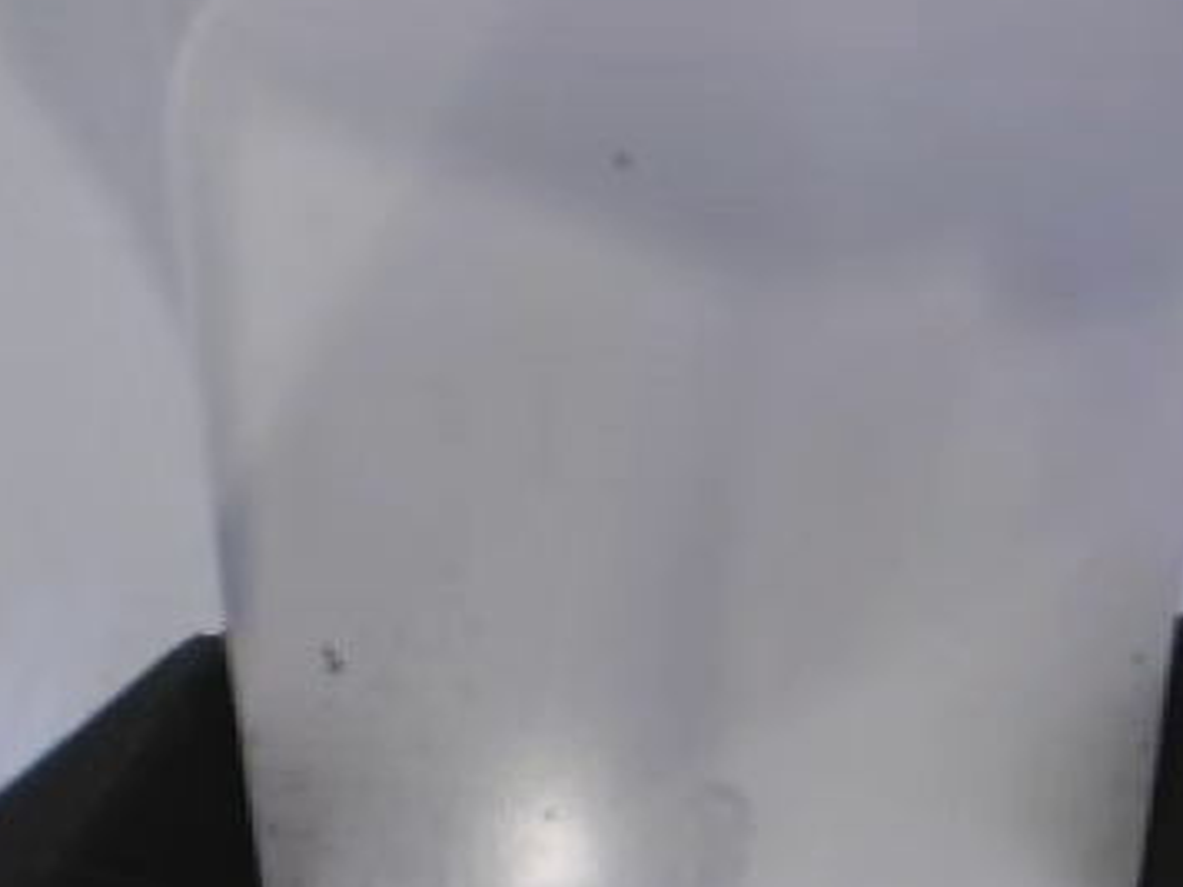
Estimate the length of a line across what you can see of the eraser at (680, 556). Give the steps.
True size ~ 6.0 cm
Edges: (224, 556), (1181, 556)
Size in the image = 1181 - 224 = 957 px
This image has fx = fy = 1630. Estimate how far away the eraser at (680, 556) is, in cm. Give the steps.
Depth = focal length * true size / size in the image = 1630 * 6.0 / 957 = 10.2 cm
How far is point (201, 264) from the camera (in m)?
0.095
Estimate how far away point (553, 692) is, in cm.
10.4
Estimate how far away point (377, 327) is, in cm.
9.6
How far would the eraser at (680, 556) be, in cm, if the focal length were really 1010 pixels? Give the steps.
Depth = focal length * true size / size in the image = 1010 * 6.0 / 957 = 6.3 cm
